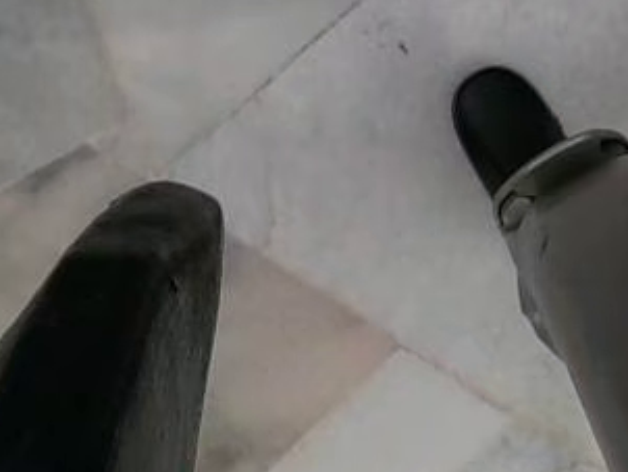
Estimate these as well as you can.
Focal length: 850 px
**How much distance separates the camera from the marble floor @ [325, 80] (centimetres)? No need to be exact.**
Depth: 62 cm.

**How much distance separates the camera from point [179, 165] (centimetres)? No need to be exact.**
Depth: 65 cm.

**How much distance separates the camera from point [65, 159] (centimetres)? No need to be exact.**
Depth: 65 cm.

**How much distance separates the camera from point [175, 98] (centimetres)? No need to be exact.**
Depth: 63 cm.

